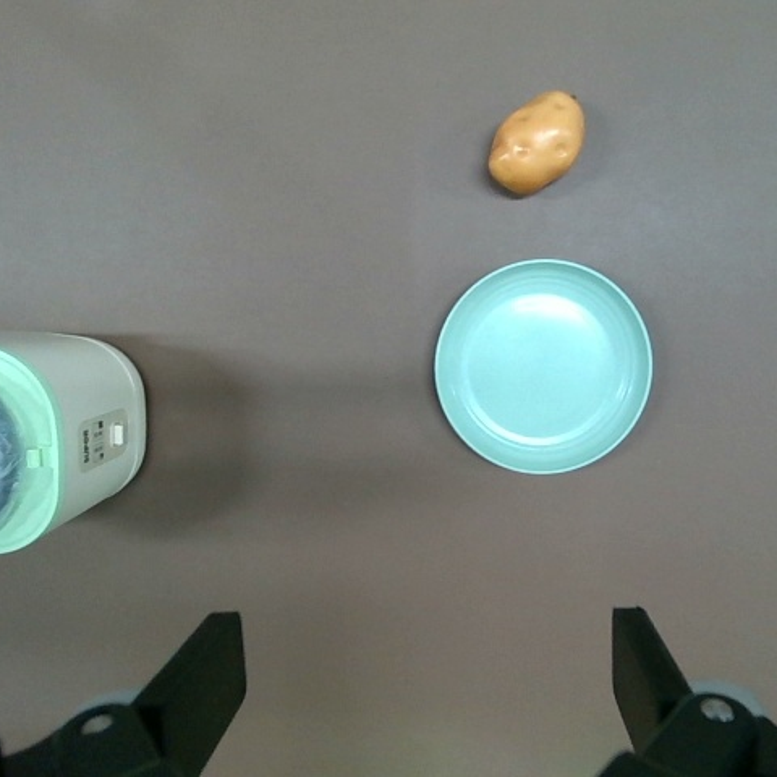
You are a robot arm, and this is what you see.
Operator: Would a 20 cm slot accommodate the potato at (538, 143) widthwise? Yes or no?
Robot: Yes.
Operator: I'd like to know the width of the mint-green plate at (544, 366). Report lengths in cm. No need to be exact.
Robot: 20 cm.
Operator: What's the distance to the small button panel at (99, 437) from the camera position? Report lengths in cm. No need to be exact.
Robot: 52 cm.
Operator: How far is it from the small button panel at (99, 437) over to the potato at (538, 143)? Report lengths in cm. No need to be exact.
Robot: 44 cm.
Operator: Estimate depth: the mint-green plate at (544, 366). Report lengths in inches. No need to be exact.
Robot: 23 in.
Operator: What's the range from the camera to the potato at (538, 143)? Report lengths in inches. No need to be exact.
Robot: 20 in.
